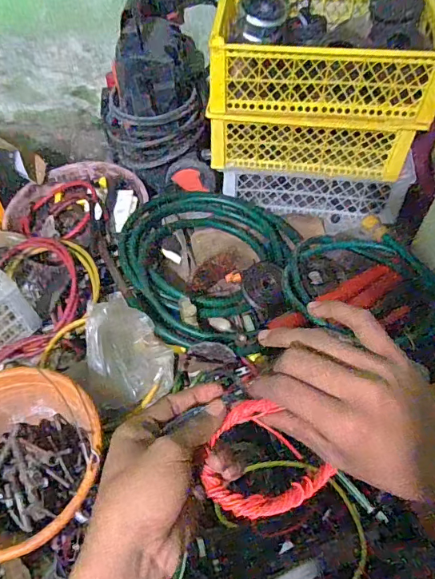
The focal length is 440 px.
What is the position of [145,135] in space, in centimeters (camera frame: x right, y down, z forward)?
(-15.7, -33.4, 99.0)

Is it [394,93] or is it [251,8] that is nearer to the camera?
[394,93]

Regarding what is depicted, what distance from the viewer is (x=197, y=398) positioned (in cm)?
33.9

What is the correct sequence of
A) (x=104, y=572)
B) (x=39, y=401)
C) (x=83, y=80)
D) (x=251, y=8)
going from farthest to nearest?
(x=83, y=80), (x=251, y=8), (x=39, y=401), (x=104, y=572)

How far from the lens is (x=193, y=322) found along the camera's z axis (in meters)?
0.834

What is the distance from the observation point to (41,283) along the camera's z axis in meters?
0.952

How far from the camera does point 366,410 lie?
0.255m

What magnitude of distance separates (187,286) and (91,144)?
601mm

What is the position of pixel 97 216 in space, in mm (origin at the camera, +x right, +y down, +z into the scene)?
(-268, -162, 1000)

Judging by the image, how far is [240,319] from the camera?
2.961 ft

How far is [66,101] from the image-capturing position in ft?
4.033

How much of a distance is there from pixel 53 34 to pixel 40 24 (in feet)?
0.112

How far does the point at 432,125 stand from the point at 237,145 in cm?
37.8

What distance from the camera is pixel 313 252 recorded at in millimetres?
964

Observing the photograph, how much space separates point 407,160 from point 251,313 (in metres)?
0.458

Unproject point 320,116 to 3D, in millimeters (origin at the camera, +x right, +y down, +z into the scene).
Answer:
(198, -333, 883)

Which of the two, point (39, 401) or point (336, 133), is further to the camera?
point (336, 133)

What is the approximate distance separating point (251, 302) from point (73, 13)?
81.2 centimetres

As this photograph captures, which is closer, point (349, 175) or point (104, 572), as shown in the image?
point (104, 572)

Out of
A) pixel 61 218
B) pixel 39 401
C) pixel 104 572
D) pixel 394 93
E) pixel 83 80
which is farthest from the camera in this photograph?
pixel 83 80

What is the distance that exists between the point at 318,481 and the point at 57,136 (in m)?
1.251

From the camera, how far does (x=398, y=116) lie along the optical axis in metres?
0.856

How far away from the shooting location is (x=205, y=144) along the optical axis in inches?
40.74
